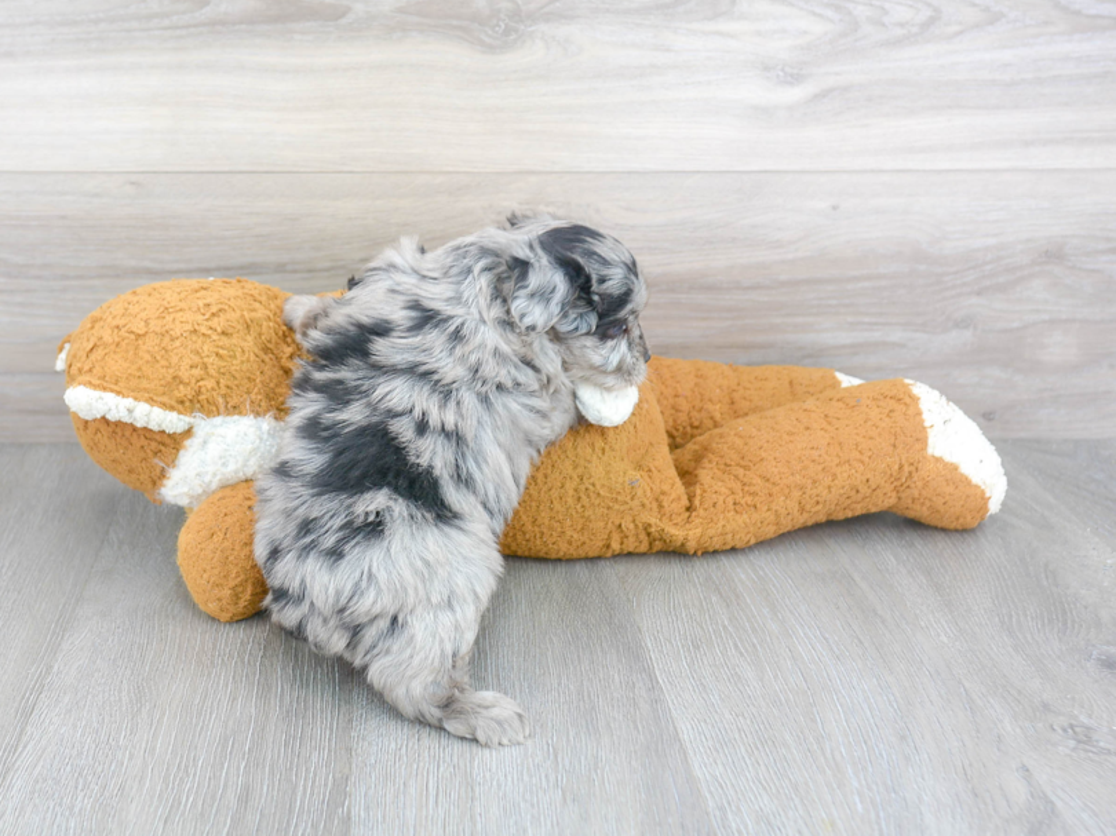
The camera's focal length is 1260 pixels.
In the real world, the longest dimension of the stuffed animal is about 546 mm.
Side to side, the width of the blue merle puppy at (x=436, y=449) is about 125 mm.
Between the stuffed animal and the blue merle puppy at (x=436, y=449), the one more in the foreground is the blue merle puppy.
Taking depth into account, the blue merle puppy at (x=436, y=449) and the stuffed animal at (x=580, y=493) are 132 mm apart.
